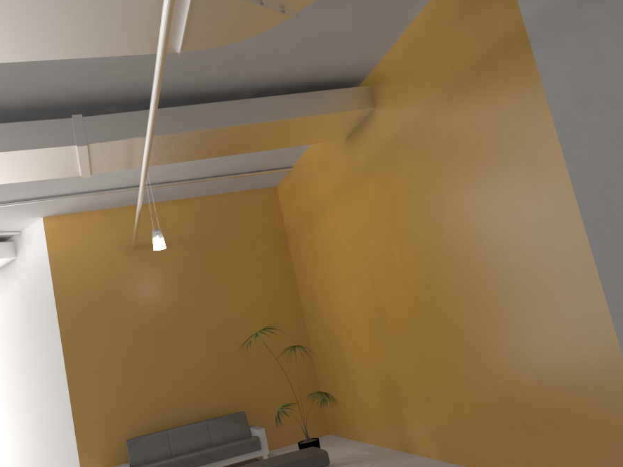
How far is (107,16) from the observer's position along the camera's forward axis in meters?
4.32

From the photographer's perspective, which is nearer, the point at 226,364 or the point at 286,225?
the point at 226,364

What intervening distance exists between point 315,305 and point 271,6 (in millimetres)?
6431

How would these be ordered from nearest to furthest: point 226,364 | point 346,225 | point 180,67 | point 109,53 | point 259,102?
point 109,53 → point 180,67 → point 259,102 → point 346,225 → point 226,364

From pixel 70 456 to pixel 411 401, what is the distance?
5.58 meters

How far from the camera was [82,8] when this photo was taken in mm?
4158

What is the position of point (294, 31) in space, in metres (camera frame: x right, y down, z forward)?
(-0.16, -1.92, 5.94)

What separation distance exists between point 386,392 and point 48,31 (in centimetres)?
596

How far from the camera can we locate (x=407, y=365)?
7.54 metres

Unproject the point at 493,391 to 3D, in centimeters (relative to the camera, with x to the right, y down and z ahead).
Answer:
(172, 150, 593)

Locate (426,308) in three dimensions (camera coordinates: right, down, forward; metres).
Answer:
(1.27, 0.83, 6.89)

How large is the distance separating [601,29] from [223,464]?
7.48 meters

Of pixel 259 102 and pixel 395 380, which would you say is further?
pixel 395 380

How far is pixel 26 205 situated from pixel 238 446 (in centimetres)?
482

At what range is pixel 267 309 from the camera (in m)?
10.9

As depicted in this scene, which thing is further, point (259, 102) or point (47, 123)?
point (259, 102)

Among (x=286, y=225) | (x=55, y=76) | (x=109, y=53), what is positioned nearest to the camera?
(x=109, y=53)

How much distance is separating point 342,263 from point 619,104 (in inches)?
200

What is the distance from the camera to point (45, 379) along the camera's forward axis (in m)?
10.1

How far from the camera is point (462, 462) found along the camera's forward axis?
6660 millimetres

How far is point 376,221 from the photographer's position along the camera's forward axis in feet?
25.4

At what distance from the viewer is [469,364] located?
246 inches

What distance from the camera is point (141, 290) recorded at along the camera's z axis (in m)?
10.3
